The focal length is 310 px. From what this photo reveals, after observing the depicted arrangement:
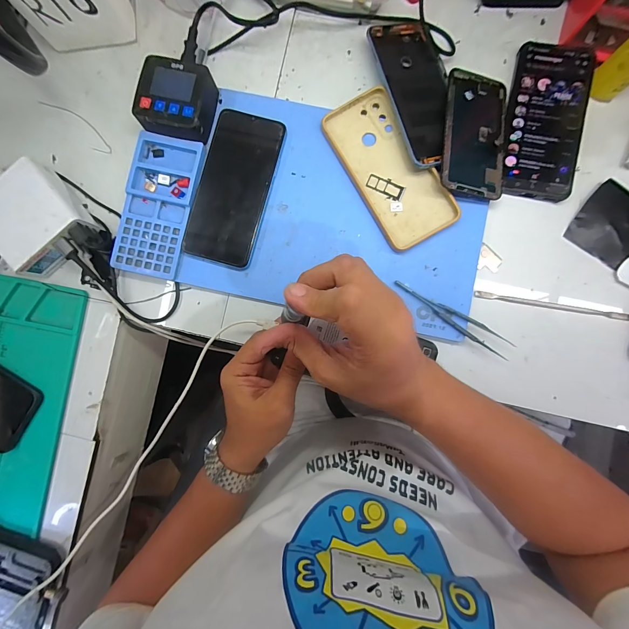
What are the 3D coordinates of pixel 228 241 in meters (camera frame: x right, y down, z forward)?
(-0.091, -0.077, 0.327)

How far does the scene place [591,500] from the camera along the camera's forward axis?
253 millimetres

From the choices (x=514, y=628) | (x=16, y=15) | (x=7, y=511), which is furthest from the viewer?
(x=7, y=511)

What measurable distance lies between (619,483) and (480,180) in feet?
4.55

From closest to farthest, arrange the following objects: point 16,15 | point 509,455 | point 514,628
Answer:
1. point 514,628
2. point 509,455
3. point 16,15

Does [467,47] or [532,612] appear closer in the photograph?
[532,612]

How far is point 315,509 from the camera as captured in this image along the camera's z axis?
0.946 feet

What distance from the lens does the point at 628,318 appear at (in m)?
0.32

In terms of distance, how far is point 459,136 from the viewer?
319 mm

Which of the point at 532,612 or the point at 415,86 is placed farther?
the point at 415,86

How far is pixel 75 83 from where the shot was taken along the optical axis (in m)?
0.36

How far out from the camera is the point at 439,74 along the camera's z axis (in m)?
0.34

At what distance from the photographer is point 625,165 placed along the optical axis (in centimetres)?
33.6

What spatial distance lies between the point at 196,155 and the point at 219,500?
35.6 cm

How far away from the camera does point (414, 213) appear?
0.33 meters

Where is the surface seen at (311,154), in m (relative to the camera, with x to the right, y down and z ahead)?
(-0.003, -0.177, 0.339)

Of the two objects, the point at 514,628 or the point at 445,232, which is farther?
the point at 445,232

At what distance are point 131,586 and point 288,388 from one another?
0.24 meters

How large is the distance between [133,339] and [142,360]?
39 millimetres

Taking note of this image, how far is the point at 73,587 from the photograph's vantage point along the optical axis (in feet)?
1.18

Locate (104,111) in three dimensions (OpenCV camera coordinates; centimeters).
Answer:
(-24.7, -23.9, 36.3)

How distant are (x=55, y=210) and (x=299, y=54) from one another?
316 mm

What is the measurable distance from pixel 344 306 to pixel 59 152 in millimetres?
412
